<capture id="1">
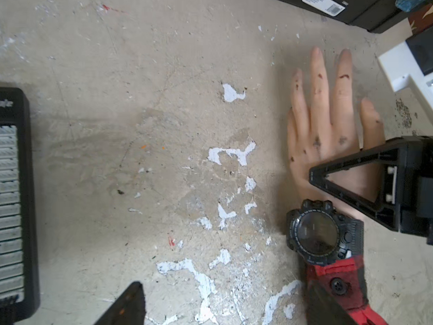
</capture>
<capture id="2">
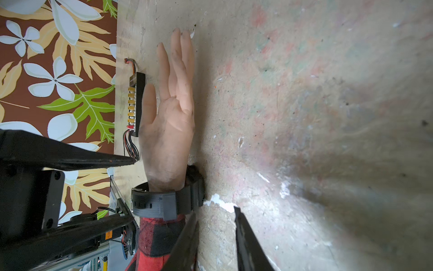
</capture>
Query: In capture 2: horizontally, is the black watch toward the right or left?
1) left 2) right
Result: 1
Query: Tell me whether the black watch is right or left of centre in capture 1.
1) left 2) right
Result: 2
